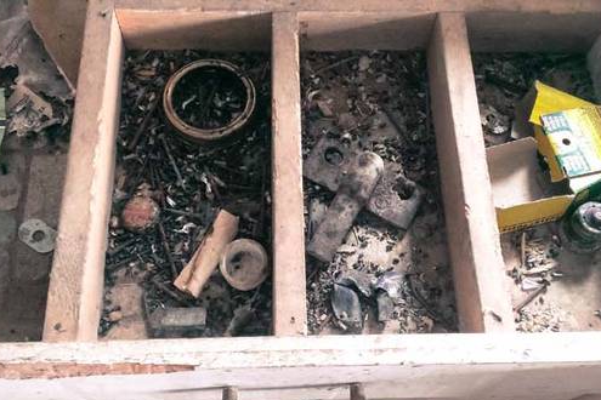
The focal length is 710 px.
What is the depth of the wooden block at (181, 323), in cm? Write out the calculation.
Edge pixels: (148, 321), (206, 321)
True size ≈ 4.3 cm
Apparent size = 206 - 148 = 58 px
Distance from the camera = focal length × true size / apparent size = 710 × 4.3 / 58 = 52.6 cm
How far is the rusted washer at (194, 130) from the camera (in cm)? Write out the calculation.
Edge pixels: (161, 99), (256, 99)
True size ≈ 7.5 cm
Apparent size = 256 - 161 = 95 px
Distance from the camera = focal length × true size / apparent size = 710 × 7.5 / 95 = 56.1 cm
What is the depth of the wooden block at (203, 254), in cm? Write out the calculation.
Edge pixels: (233, 214), (184, 292)
True size ≈ 7.0 cm
Apparent size = √((233 - 184)² + (292 - 214)²) = 92 px
Distance from the camera = focal length × true size / apparent size = 710 × 7.0 / 92 = 54.0 cm
